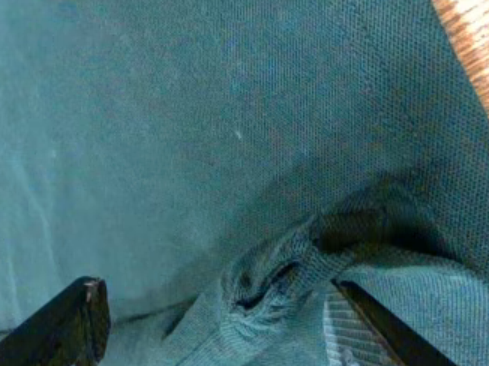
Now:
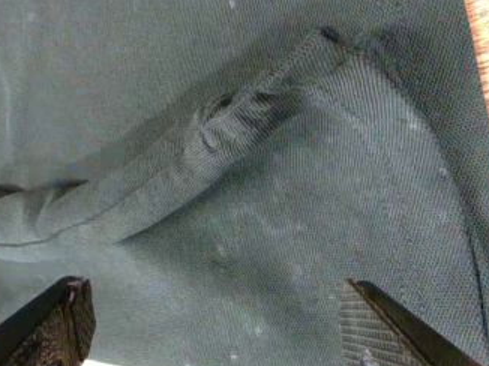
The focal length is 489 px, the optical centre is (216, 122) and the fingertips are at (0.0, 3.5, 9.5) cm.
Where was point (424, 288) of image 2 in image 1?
out of view
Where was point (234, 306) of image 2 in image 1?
out of view
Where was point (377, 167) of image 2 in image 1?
[427, 308]
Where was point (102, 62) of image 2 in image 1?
[125, 193]
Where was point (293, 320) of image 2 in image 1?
out of view
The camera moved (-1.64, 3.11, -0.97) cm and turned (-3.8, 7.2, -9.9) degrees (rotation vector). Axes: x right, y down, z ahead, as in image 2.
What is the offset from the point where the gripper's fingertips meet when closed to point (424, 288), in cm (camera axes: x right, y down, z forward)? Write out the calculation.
Match in image 1: out of view, so can't triangulate
Estimated depth ≈ 14.1 cm
Right of the camera = (x − centre x) × depth / focal length = (424 − 216) × 14.1 / 489 = 6.0 cm
Down from the camera = (y − centre y) × depth / focal length = (288 − 122) × 14.1 / 489 = 4.8 cm
Offset = (right, down, depth) − fingertips = (6.0, 4.8, 14.1) − (0.0, 3.5, 9.5) = (6.0, 1.3, 4.6) cm
Between the fingers? no
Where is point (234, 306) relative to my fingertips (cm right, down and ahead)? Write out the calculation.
Match in image 1: out of view, so can't triangulate
Estimated depth ≈ 18.2 cm
Right of the camera = (x − centre x) × depth / focal length = (234 − 216) × 18.2 / 489 = 0.7 cm
Down from the camera = (y − centre y) × depth / focal length = (306 − 122) × 18.2 / 489 = 6.8 cm
Offset = (right, down, depth) − fingertips = (0.7, 6.8, 18.2) − (0.0, 3.5, 9.5) = (0.7, 3.3, 8.7) cm
Between the fingers? no
